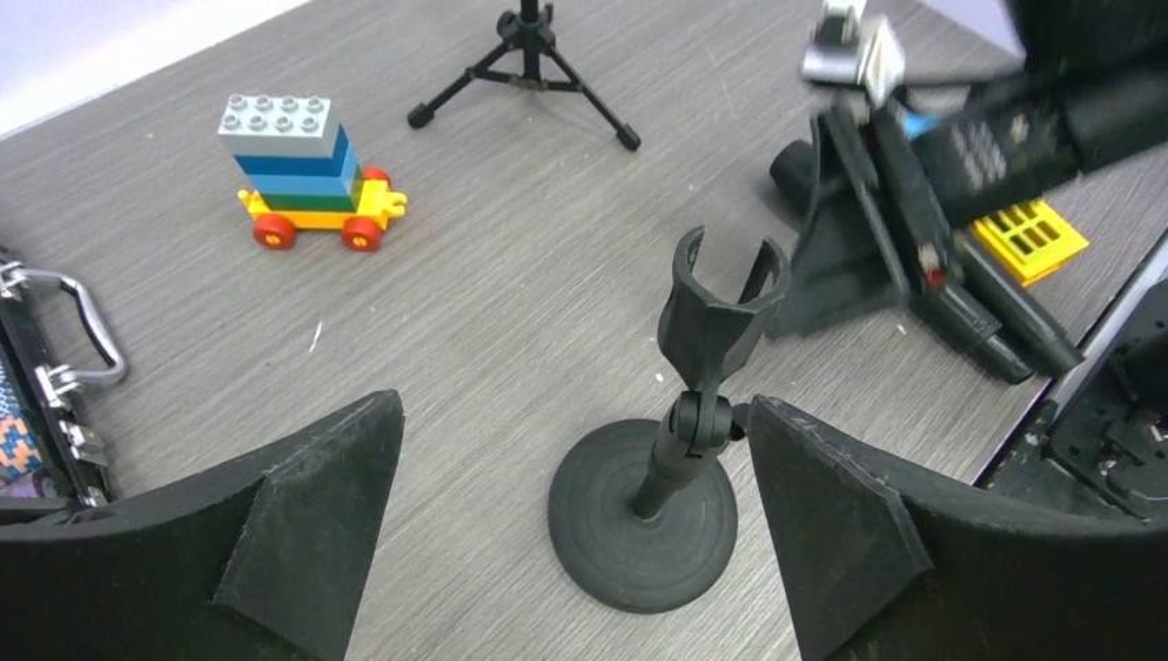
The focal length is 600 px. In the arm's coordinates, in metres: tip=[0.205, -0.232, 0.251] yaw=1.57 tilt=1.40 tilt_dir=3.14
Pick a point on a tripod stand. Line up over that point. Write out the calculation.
Tripod stand: pixel (525, 28)
Where the gripper would land: (563, 560)
Error right in the picture ~ -0.037 m
Error up in the picture ~ 0.375 m
Picture right, in the arm's axes = (cos(yaw), sin(yaw)) = (cos(1.57), sin(1.57)) = (0.001, 1.000)
Picture up, in the arm's axes = (-sin(yaw), cos(yaw)) = (-1.000, 0.001)
Move = error right * picture right + error up * picture up = -0.037 * (0.001, 1.000) + 0.375 * (-1.000, 0.001) = (-0.375, -0.037) m
New position = tip + move = (0.205, -0.232) + (-0.375, -0.037) = (-0.170, -0.269) m
Distance to move = sqrt((-0.375)**2 + (-0.037)**2) = 0.377 m
Lined up before moving (within 0.02 m)? 0.377 >= 0.02, so no
